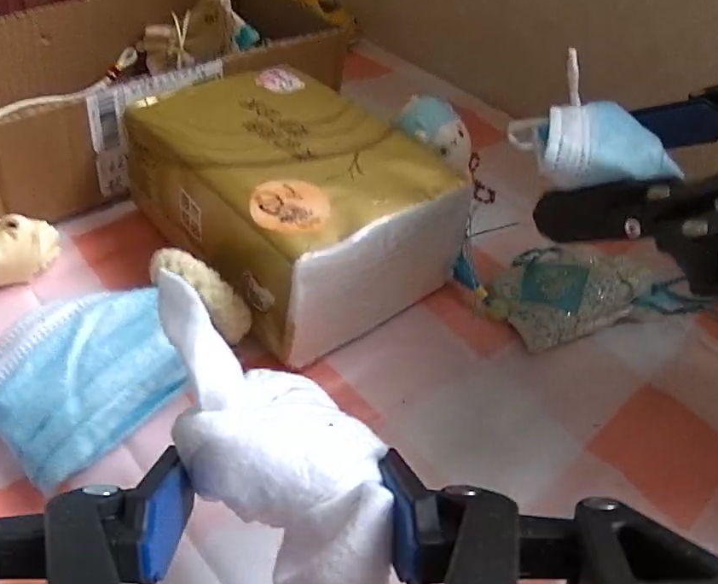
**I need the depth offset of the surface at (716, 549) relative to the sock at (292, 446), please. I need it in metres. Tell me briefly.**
Relative to the sock at (292, 446), the surface at (716, 549) is further back by 0.078 m.

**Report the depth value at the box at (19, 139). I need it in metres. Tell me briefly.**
The box at (19, 139) appears at a camera distance of 0.244 m.

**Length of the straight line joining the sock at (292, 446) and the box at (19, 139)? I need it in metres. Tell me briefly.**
The sock at (292, 446) and the box at (19, 139) are 0.203 m apart.

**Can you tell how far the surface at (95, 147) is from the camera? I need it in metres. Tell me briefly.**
The distance from the camera to the surface at (95, 147) is 0.278 m.

